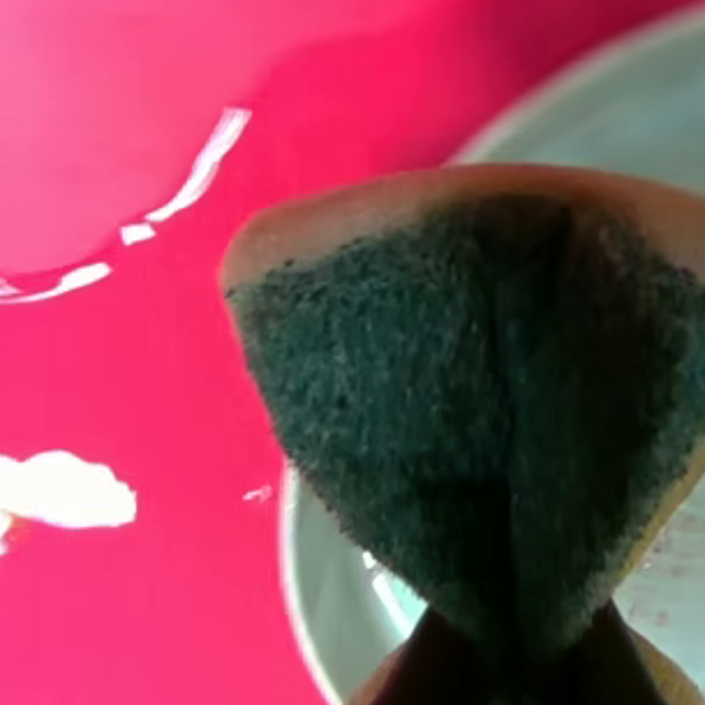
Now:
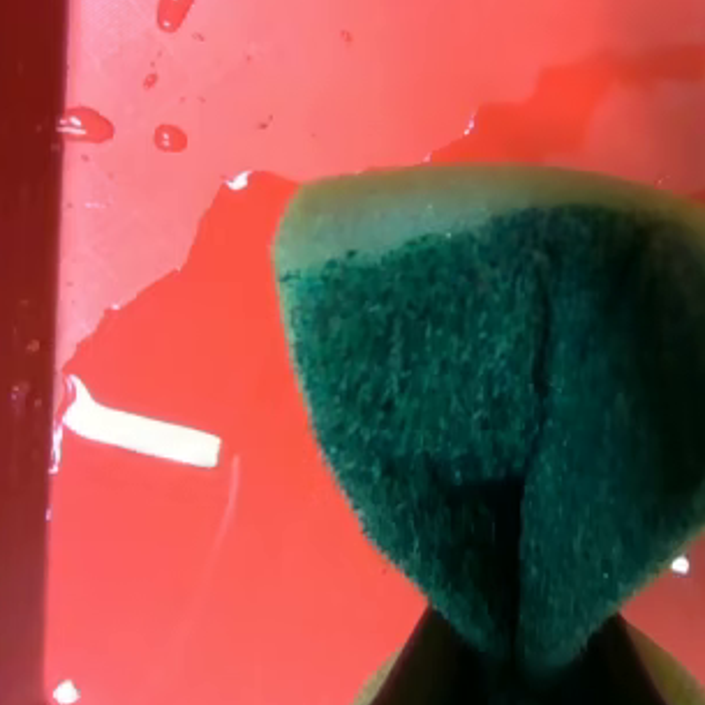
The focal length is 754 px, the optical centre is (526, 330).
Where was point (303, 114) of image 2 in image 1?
[43, 261]
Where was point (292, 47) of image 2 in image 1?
[6, 187]
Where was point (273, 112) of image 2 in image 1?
[4, 265]
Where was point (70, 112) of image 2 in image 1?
out of view
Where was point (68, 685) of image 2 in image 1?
out of view
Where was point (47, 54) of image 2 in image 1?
out of view
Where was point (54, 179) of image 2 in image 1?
out of view
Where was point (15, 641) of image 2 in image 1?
out of view
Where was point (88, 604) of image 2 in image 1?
out of view
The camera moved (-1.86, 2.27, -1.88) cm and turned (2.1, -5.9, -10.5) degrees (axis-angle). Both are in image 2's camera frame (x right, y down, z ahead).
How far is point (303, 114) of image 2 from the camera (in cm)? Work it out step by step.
Same point in image 1: (43, 261)
Lens distortion: small
Corrected for the turn = (43, 261) rotated by (-2.1, 5.9, 10.5) degrees = (164, 217)
Parallax in x = 164 − 303 = -139 px
Pixels from centre = 164 − 526 = -362 px
Depth = (focal length × move right − pixels from centre × move ahead) / parallax = (754 × (-1.86) − (-362) × (-1.88)) / (-139) = (-1402.44 − 680.56) / (-139) = -2083 / (-139) = 15.0 cm
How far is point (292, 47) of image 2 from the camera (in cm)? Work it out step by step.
Same point in image 1: (6, 187)
Lens distortion: too large to triangulate
Depth ≈ 14.1 cm
